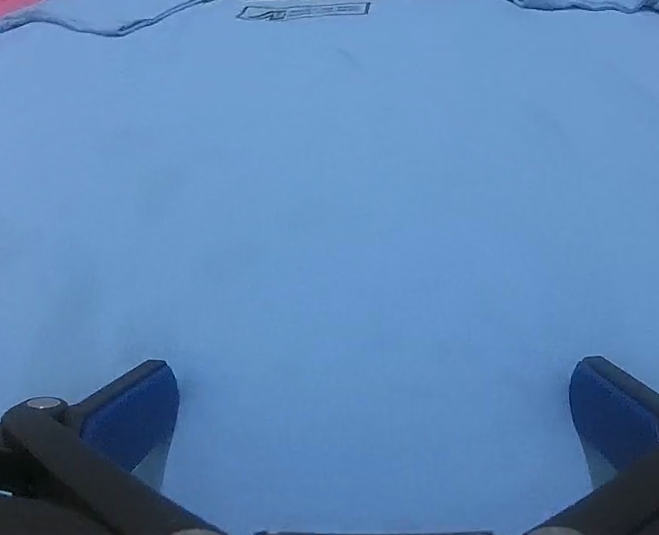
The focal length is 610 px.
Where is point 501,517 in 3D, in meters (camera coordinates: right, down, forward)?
(0.035, 0.053, 0.120)

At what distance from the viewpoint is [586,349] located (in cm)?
14.7

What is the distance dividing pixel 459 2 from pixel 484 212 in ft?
0.629

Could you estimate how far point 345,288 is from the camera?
0.559 feet

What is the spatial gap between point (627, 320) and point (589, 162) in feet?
0.237

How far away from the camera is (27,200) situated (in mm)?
216

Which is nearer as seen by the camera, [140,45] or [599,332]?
[599,332]

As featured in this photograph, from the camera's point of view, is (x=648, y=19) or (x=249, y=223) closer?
(x=249, y=223)

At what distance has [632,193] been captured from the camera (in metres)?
0.187

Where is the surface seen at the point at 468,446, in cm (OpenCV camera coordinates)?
(3.1, 4.1, 13.3)

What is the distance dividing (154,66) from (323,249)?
17.0 cm

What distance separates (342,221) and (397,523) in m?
0.097

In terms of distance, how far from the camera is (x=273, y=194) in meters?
0.204

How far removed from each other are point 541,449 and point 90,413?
94 millimetres

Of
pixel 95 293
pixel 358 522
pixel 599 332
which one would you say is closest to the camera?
pixel 358 522

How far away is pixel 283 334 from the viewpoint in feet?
0.530

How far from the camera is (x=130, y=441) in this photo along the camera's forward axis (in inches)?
4.43

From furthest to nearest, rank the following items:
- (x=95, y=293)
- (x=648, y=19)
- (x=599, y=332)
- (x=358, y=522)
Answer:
1. (x=648, y=19)
2. (x=95, y=293)
3. (x=599, y=332)
4. (x=358, y=522)

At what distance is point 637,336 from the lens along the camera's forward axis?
0.482ft

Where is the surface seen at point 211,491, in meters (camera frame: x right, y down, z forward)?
(-0.027, 0.050, 0.132)

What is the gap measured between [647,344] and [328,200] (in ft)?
0.351

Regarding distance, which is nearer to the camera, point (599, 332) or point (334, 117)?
point (599, 332)

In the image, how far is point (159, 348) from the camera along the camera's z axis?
161 mm
